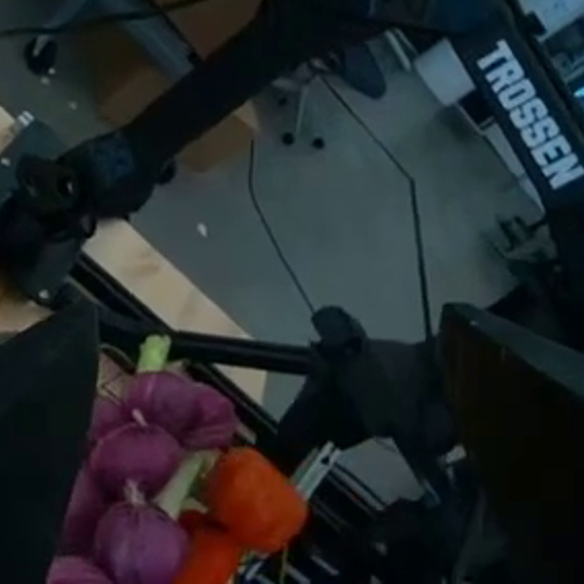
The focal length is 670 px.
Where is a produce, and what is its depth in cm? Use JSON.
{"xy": [256, 502], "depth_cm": 46.9}
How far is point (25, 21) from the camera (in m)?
2.38
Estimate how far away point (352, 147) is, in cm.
450.3
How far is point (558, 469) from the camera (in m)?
0.07
